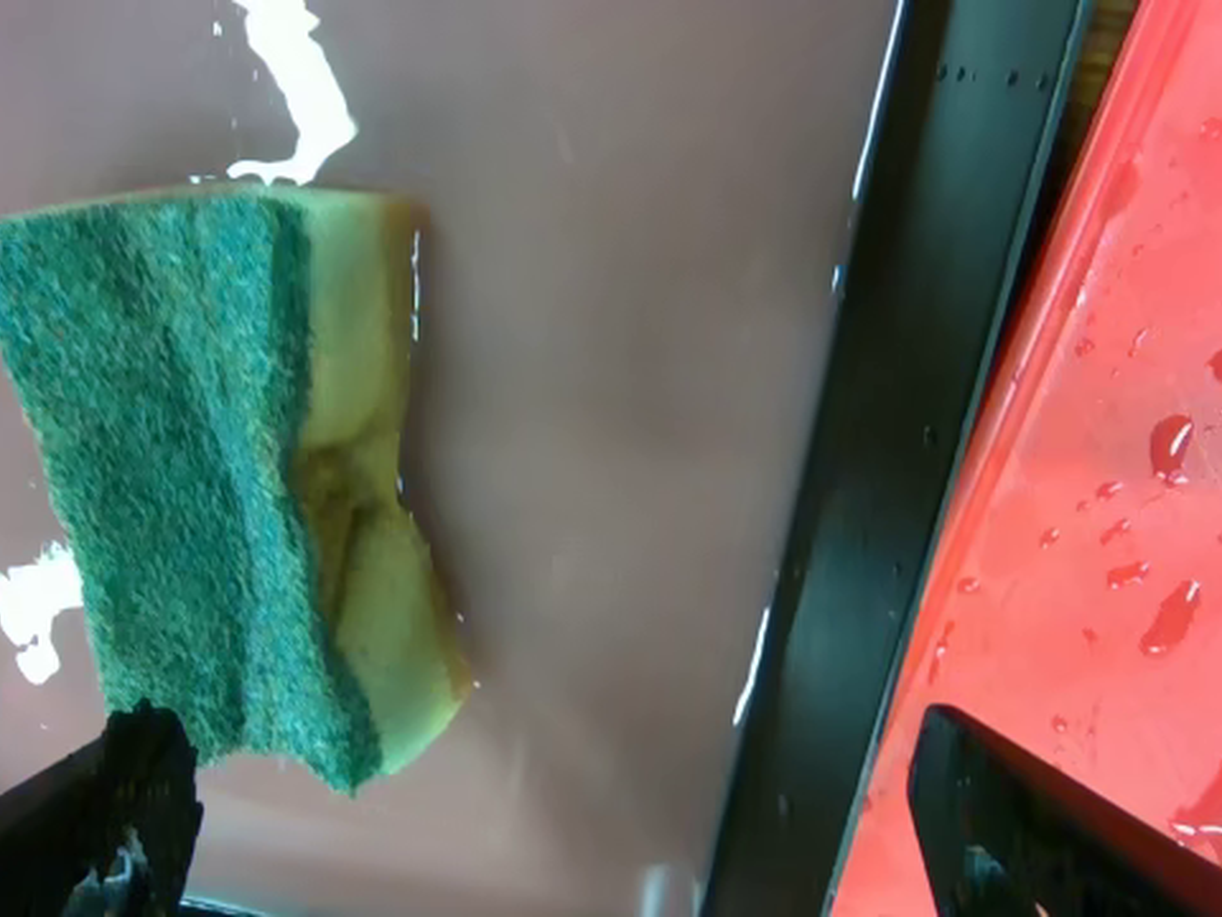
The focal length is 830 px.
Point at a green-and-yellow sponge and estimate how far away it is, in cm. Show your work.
Position in the image: (210, 472)
Edge pixels: (186, 186), (252, 752)
Size in the image = √((252 - 186)² + (752 - 186)²) = 570 px
Actual size ≈ 8.9 cm
Depth = focal length × actual size / size in the image = 830 × 8.9 / 570 = 13.0 cm
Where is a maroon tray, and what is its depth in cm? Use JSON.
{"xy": [1139, 536], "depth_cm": 13.9}
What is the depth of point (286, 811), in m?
0.175
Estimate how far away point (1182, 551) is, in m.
0.139
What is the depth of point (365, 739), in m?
0.130
